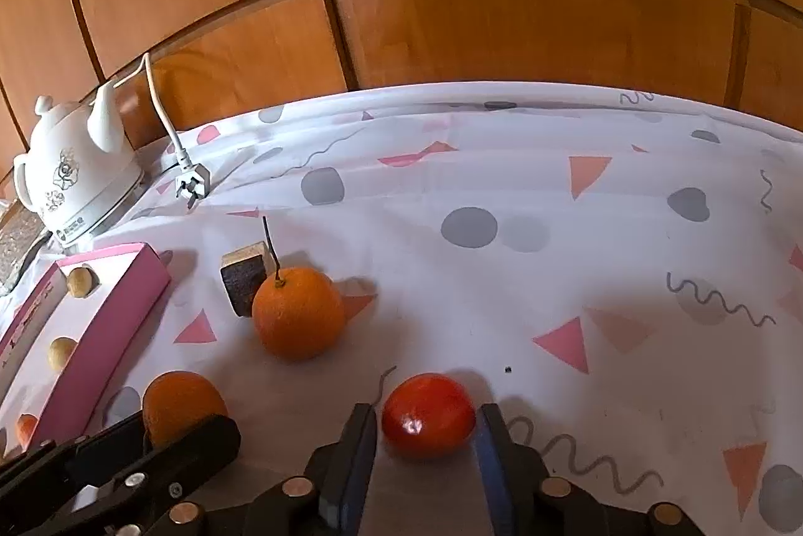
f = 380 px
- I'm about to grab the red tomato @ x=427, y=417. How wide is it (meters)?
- Roughly 0.029 m.
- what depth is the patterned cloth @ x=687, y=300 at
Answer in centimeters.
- That's 15.4 cm.
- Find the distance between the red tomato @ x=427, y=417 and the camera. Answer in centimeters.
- The depth is 11.6 cm.
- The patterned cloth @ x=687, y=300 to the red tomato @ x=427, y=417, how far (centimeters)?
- Around 13.7 cm, point to point.
